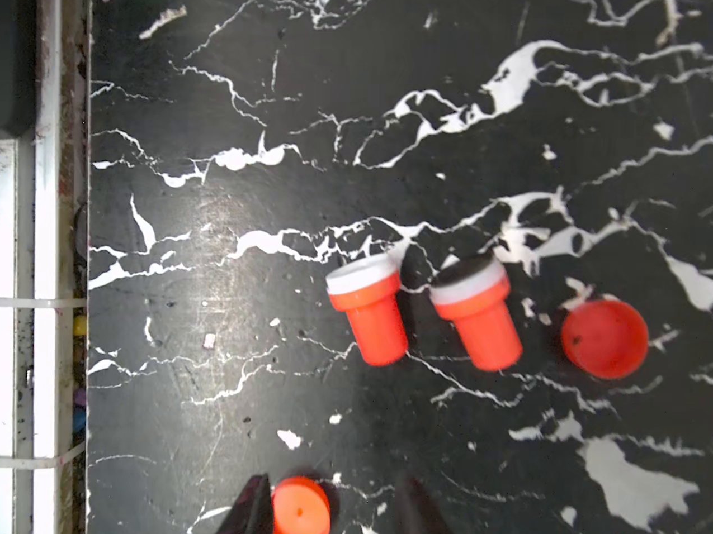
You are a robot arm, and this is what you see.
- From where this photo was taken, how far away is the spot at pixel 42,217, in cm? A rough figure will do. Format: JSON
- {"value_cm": 15}
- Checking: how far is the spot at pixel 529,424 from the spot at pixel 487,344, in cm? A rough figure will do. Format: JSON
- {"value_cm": 4}
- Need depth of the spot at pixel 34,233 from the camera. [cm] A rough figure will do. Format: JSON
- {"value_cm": 15}
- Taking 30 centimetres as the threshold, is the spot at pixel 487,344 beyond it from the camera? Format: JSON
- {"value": false}
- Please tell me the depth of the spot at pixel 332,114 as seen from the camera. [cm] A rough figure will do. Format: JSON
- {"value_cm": 15}
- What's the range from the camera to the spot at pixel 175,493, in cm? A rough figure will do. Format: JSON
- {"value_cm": 15}
